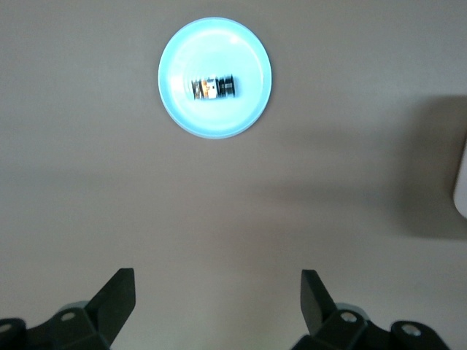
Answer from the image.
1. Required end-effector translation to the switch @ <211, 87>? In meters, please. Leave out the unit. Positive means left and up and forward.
0.029, 0.178, 0.294
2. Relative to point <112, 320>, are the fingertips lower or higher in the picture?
higher
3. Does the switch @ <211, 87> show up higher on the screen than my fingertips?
yes
